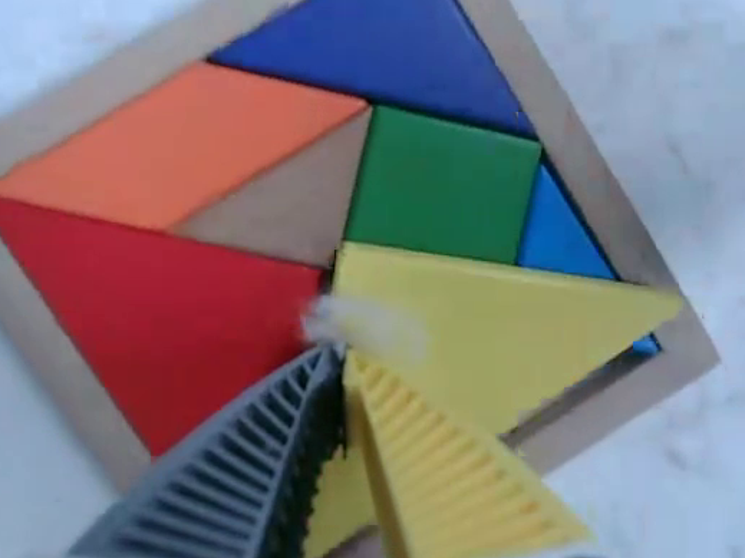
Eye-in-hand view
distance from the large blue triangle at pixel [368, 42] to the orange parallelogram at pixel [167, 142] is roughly 4.4 cm
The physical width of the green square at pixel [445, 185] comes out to 3.5 cm.
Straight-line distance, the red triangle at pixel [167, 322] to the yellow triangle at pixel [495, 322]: 6.6 cm.
